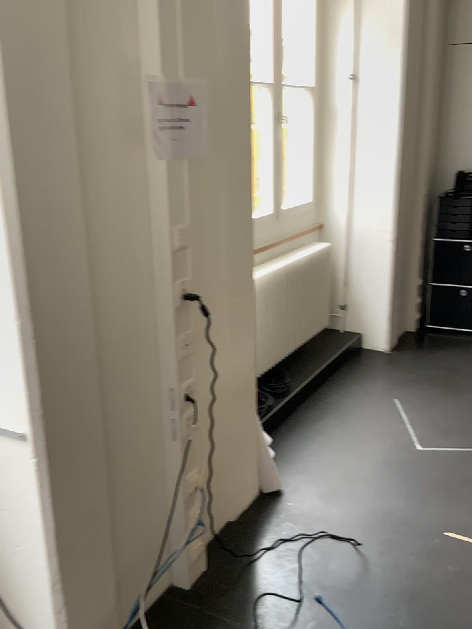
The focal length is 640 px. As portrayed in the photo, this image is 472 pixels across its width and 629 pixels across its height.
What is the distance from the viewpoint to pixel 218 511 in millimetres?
2668

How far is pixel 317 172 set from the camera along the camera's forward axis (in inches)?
175

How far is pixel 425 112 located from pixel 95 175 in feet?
12.1

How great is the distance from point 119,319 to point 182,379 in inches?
17.1

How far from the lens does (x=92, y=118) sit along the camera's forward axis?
1744mm

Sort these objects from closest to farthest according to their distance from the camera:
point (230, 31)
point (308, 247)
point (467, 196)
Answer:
1. point (230, 31)
2. point (308, 247)
3. point (467, 196)

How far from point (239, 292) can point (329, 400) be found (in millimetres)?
1515

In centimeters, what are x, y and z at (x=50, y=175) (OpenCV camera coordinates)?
(-45, -34, 158)

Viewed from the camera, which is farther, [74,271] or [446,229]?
[446,229]

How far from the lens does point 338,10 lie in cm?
407

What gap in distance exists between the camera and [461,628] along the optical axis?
2.10 metres

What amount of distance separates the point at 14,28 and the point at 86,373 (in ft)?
2.91

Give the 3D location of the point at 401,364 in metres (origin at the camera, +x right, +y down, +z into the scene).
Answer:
(1.13, 0.34, 4.38)

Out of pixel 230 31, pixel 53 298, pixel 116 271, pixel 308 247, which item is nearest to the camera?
pixel 53 298

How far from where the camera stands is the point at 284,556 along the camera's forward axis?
2462 millimetres

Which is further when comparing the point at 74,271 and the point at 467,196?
the point at 467,196

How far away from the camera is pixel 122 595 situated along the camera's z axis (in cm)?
211

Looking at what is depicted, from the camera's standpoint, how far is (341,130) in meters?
4.31

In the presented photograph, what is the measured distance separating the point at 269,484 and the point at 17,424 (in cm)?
155

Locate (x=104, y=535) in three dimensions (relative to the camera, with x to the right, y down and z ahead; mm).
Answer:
(-405, 681, 1989)

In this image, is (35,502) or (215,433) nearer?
(35,502)

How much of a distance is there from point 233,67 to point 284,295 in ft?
5.99

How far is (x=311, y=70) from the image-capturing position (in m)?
4.23
